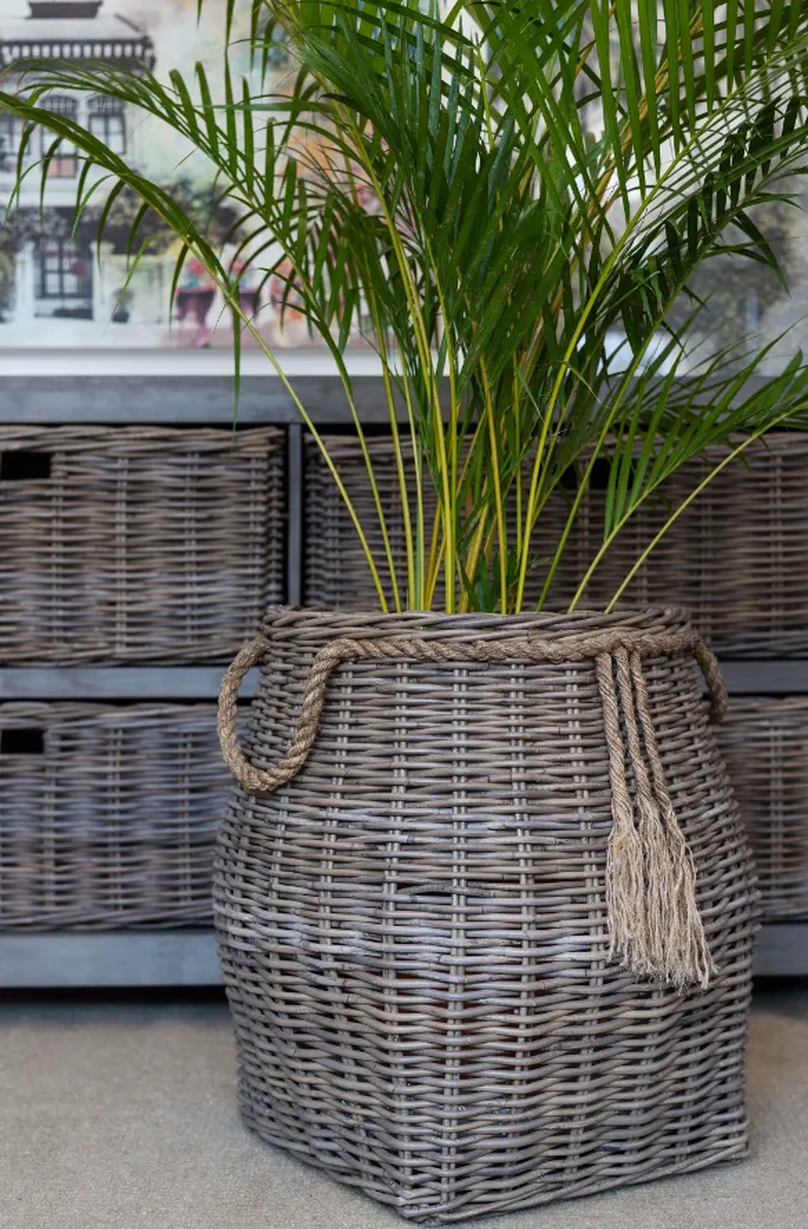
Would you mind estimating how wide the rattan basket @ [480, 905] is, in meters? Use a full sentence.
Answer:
The true width of the rattan basket @ [480, 905] is 0.434 m.
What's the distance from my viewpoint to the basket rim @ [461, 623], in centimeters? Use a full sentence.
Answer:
The z-distance from the camera to the basket rim @ [461, 623] is 170.1 cm.
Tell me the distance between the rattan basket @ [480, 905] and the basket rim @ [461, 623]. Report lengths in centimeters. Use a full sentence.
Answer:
The basket rim @ [461, 623] lies at a distance from the rattan basket @ [480, 905] of about 23.0 cm.
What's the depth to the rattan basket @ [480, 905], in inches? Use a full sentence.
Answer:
From the viewpoint of this photo, the rattan basket @ [480, 905] is 65.5 in away.
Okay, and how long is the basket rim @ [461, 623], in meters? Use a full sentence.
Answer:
Physically, the basket rim @ [461, 623] is about 0.355 m in length.
